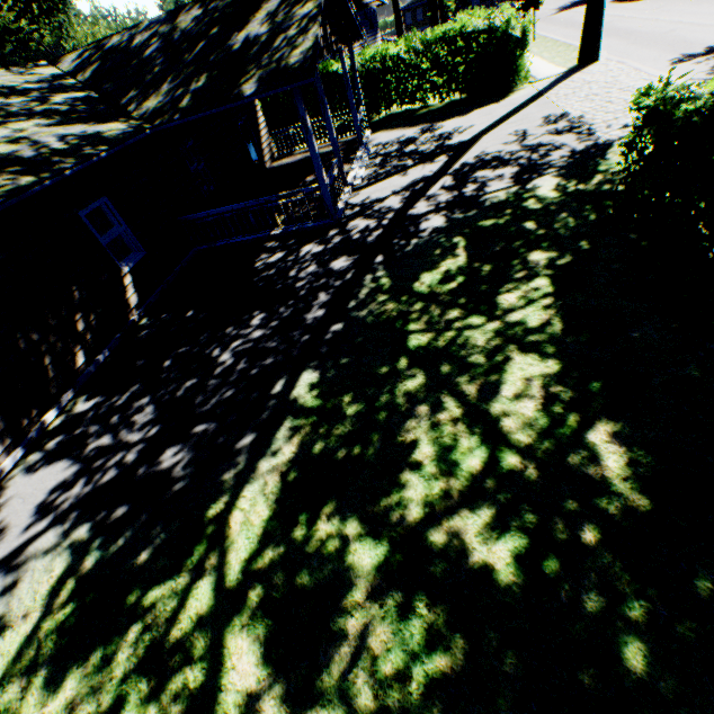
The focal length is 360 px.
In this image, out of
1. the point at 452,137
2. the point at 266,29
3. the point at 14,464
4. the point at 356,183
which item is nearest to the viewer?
the point at 14,464

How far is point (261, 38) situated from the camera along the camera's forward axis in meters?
9.15

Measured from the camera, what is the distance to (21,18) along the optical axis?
1585 centimetres

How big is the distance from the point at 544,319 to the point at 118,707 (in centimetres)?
717

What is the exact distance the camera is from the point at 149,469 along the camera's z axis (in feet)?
18.7

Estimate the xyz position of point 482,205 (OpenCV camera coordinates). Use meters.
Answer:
(3.25, -3.91, 9.32)

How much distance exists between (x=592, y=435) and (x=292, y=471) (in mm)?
3849

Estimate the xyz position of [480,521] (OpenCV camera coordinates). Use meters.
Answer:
(1.35, 1.81, 3.94)

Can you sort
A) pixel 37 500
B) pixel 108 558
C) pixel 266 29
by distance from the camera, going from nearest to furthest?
pixel 108 558
pixel 37 500
pixel 266 29

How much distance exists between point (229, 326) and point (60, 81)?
10497 millimetres

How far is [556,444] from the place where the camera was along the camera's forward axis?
4343 mm

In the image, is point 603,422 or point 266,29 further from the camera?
point 266,29

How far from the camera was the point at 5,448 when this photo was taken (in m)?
6.48

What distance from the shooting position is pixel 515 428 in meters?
4.63

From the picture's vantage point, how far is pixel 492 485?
4182 millimetres

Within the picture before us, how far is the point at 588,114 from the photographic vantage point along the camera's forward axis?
1208 centimetres

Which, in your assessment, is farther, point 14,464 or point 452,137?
point 452,137

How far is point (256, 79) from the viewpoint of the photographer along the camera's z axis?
8406mm

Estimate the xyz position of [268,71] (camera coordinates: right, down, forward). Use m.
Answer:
(-2.05, -6.63, 8.39)

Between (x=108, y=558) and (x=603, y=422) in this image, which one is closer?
(x=603, y=422)

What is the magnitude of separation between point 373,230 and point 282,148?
14.7 m

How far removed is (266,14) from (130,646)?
44.6ft

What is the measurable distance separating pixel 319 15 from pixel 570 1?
147ft
